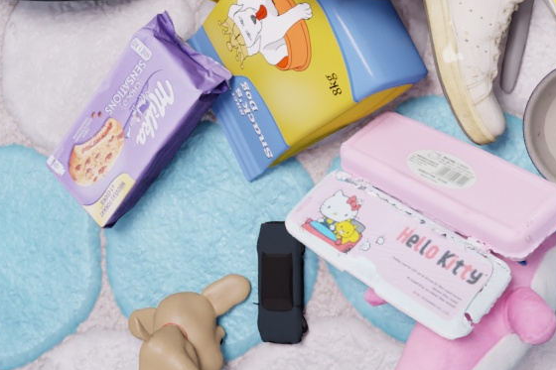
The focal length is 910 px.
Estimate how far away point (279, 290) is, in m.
0.821
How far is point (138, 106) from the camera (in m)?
0.841
